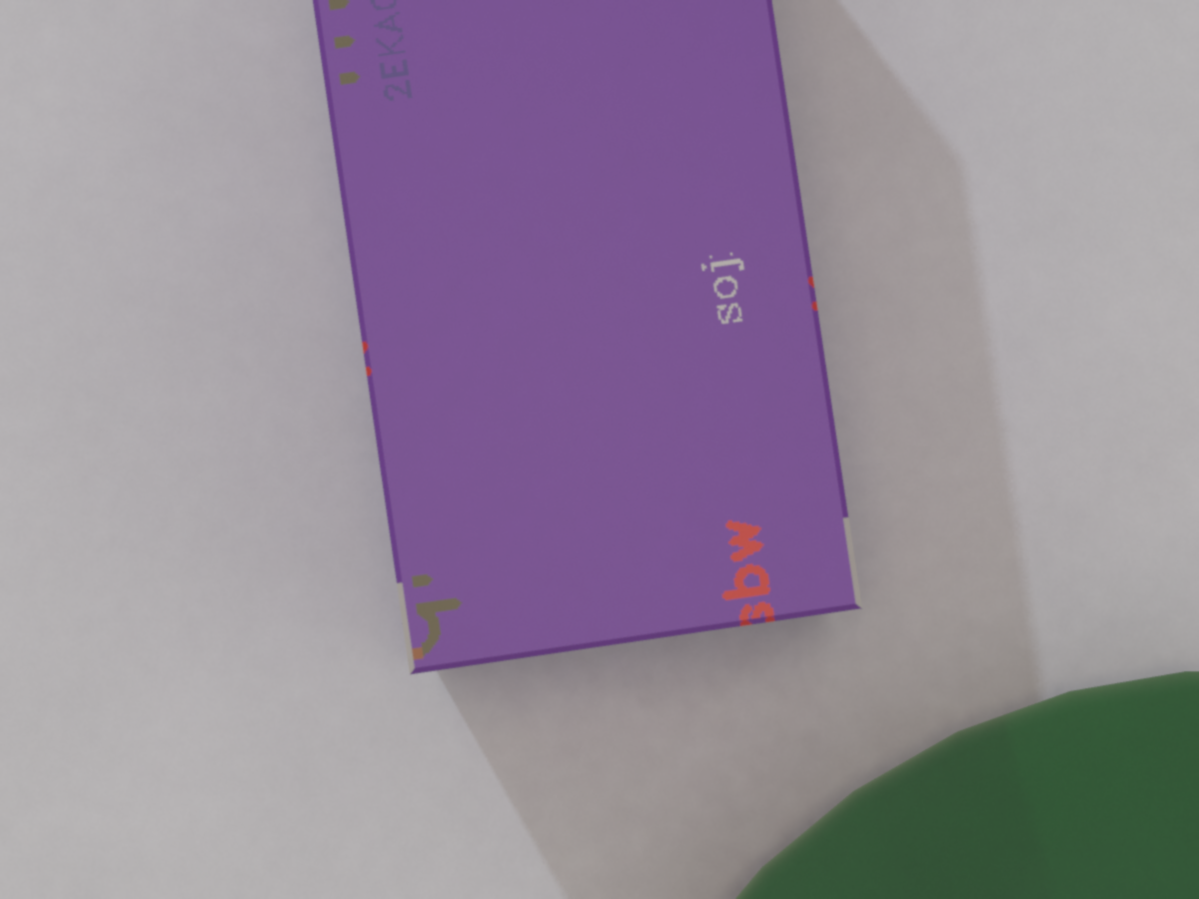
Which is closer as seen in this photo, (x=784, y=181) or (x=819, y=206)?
(x=784, y=181)

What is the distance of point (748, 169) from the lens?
57.8 cm

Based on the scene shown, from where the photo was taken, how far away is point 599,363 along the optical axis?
577 millimetres

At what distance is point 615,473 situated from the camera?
0.577m

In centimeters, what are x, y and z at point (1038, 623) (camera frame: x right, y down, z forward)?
(6.8, 2.7, 65.7)

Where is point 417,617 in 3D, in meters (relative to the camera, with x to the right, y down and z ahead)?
(-0.025, 0.023, 0.576)

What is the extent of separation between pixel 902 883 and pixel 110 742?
4.85 inches

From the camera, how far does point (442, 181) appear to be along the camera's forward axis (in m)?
0.578

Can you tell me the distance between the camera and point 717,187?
0.578 m

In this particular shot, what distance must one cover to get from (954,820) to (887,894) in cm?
1.5

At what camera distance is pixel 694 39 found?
1.899 ft

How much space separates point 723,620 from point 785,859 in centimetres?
7.1

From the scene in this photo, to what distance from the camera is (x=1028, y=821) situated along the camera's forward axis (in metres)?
0.641

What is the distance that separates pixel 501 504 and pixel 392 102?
0.057m

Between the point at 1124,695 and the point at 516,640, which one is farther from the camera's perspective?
the point at 1124,695

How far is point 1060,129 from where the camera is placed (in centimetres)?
65.9

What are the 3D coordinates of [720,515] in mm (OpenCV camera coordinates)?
(16, 9, 577)

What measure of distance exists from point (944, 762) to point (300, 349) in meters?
0.118

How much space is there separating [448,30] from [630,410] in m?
0.057

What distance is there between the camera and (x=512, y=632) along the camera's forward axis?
57.6 cm
